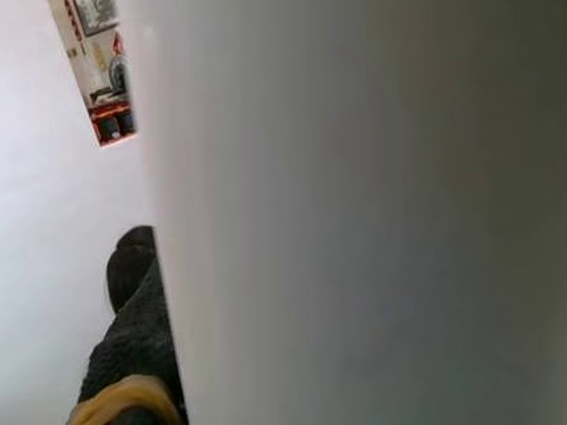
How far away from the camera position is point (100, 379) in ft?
0.22

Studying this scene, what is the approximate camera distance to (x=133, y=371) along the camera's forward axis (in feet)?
0.22

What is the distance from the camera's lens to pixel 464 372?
0.05 metres

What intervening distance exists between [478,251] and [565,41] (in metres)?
0.02

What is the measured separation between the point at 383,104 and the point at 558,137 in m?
0.01

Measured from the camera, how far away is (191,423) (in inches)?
2.63

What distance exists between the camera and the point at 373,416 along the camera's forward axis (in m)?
0.06

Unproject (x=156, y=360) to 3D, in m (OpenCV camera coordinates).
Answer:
(-0.016, 0.018, 0.068)

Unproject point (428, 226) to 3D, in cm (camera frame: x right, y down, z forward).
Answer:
(1.3, 0.1, 4.7)

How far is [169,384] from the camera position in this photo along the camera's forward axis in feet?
0.22

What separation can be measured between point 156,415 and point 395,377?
0.03 meters

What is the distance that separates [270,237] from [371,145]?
0.49 inches

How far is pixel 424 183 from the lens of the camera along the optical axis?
4.7cm

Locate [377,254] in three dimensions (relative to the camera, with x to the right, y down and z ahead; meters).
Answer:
(0.008, 0.004, 0.048)

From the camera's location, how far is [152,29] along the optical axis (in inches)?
1.70

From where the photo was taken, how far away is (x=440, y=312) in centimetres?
4.9

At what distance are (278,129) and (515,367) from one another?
0.03m
